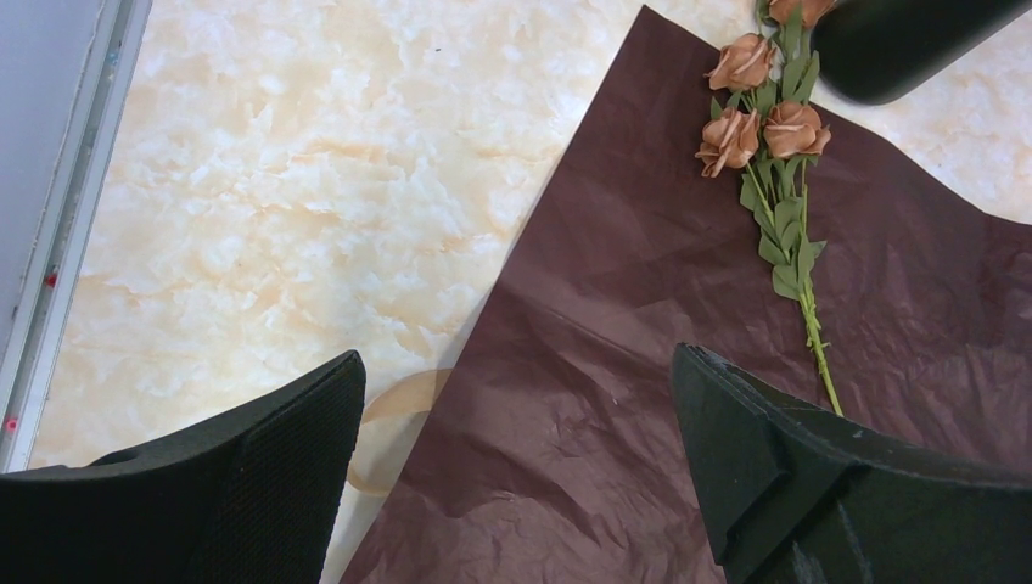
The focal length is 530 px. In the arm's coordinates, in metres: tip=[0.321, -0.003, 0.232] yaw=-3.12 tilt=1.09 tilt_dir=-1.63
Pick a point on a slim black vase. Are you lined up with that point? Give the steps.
Slim black vase: pixel (886, 41)
Going straight down, the gripper lands at: (472, 385)
Error right in the image ≈ 0.297 m
Error up in the image ≈ 0.253 m
Image right, in the arm's axes = (cos(yaw), sin(yaw)) = (cos(-3.12), sin(-3.12)) = (-1.000, -0.022)
Image up, in the arm's axes = (-sin(yaw), cos(yaw)) = (0.022, -1.000)
Move = error right × image right + error up × image up = 0.297 × (-1.000, -0.022) + 0.253 × (0.022, -1.000) = (-0.291, -0.260) m
Target = tip + move = (0.321, -0.003) + (-0.291, -0.260) = (0.030, -0.263) m
Length of the move = √((-0.291)² + (-0.260)²) = 0.390 m
Lined up (within 0.02 m)? 0.390 ≥ 0.02, so no
